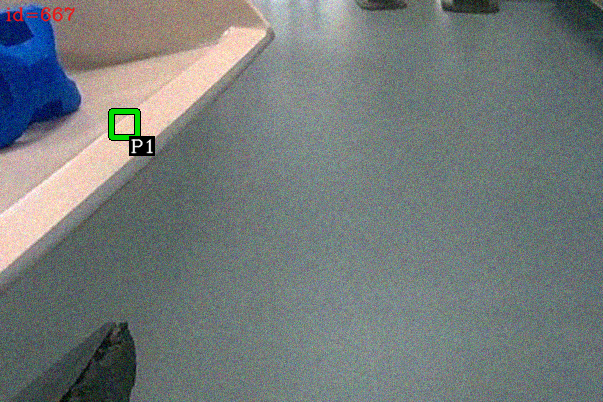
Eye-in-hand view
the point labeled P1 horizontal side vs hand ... Left
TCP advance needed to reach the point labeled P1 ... 14.1cm
